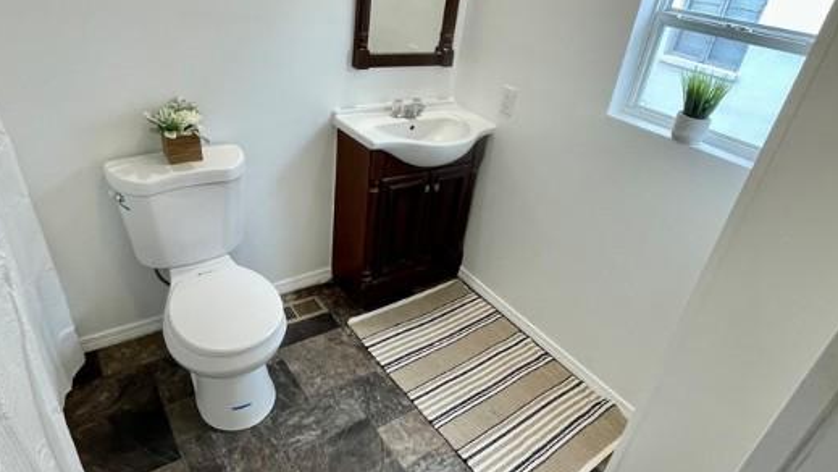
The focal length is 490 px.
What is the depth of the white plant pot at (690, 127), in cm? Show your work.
Opposite edges: (672, 125), (706, 134)
True span ≈ 11.1 cm
Apparent span = √((706 - 672)² + (134 - 125)²) = 35 px
Distance = focal length · true span / apparent span = 490 · 11.1 / 35 = 155.4 cm
